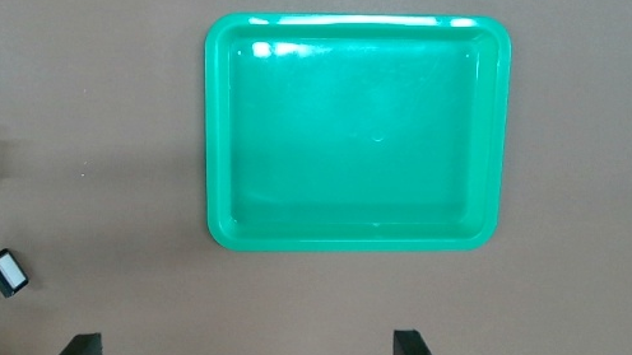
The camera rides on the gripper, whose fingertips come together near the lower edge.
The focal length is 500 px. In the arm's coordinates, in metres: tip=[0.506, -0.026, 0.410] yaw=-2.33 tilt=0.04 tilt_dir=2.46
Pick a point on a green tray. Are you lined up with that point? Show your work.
Green tray: at (356, 126)
Going straight down, the gripper lands at: (266, 157)
Error right in the image: about 0.104 m
Error up in the image: about 0.034 m
Image right, in the arm's axes = (cos(yaw), sin(yaw)) = (cos(-2.33), sin(-2.33)) = (-0.688, -0.725)
Image up, in the arm's axes = (-sin(yaw), cos(yaw)) = (0.725, -0.688)
Move = error right * image right + error up * image up = 0.104 * (-0.688, -0.725) + 0.034 * (0.725, -0.688) = (-0.047, -0.099) m
Goal = tip + move = (0.506, -0.026) + (-0.047, -0.099) = (0.459, -0.125) m
Length of the move = sqrt((-0.047)^2 + (-0.099)^2) = 0.110 m
Lined up (within 0.02 m)? 0.110 >= 0.02, so no
